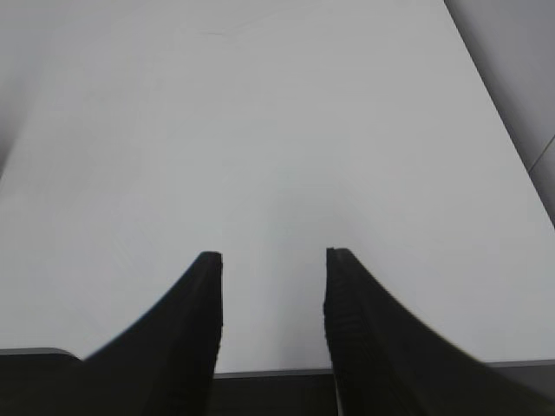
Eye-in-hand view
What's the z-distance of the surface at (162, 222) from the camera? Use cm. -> Its depth is about 40.0cm.
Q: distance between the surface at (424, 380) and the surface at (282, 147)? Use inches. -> ~15.7in
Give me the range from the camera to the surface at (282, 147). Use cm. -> 45.4cm, roughly.
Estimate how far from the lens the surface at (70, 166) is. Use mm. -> Maybe 441mm.
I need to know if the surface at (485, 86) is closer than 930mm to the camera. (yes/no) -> Yes.
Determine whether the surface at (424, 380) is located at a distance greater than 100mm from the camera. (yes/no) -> No.
